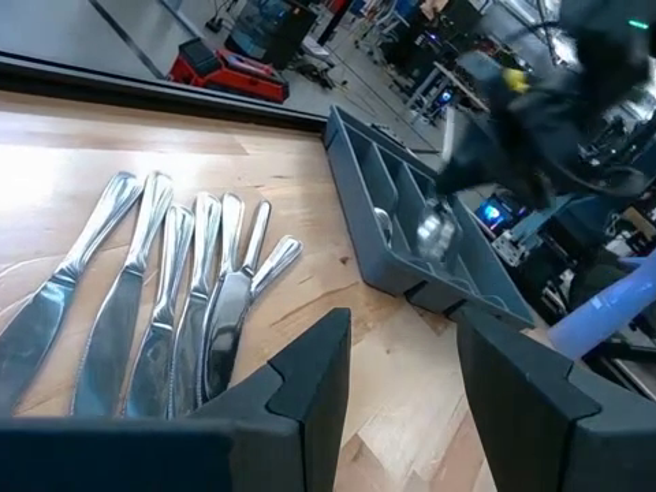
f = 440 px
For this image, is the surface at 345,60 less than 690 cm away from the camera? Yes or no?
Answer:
Yes.
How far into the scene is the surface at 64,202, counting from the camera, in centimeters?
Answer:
26 cm.
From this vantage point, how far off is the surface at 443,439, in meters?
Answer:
0.30 m.
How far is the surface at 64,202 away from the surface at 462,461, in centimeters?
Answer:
30 cm.
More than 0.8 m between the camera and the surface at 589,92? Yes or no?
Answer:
No.
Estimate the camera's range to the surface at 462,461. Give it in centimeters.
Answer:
30 cm.
